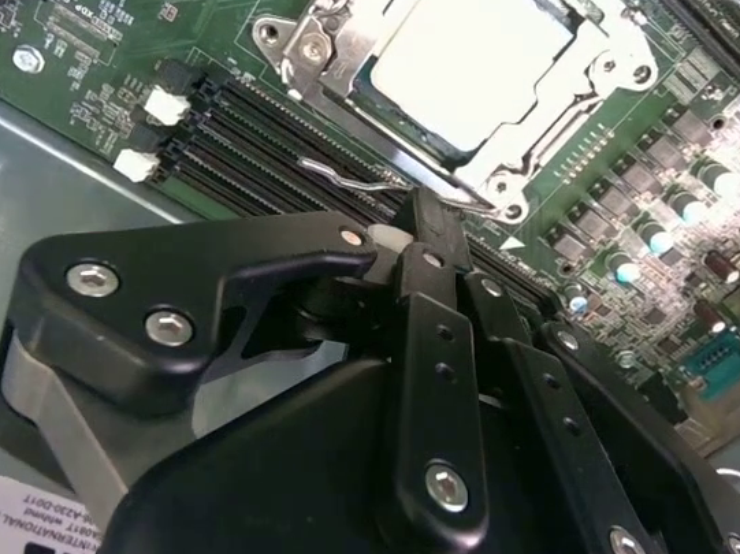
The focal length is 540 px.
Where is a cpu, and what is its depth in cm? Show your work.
Position in the image: (480, 48)
Opposite edges: (412, 13), (532, 99)
Span in pixels = √((532 - 412)² + (99 - 13)²) = 148 px
Physical span ≈ 4.3 cm
Depth = focal length · physical span / span in pixels = 540 · 4.3 / 148 = 15.7 cm
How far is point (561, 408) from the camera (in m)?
0.089
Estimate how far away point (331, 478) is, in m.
0.067
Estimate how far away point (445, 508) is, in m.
0.062
